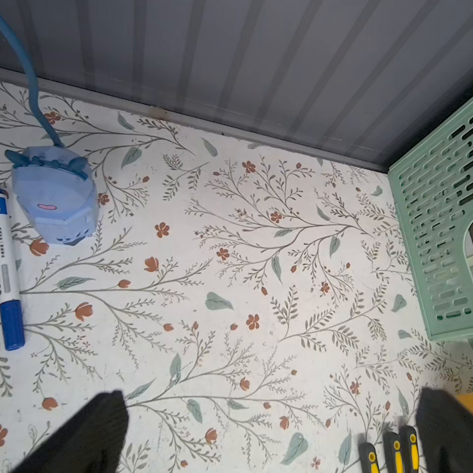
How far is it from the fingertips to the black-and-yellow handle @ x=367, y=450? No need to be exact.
About 33 cm
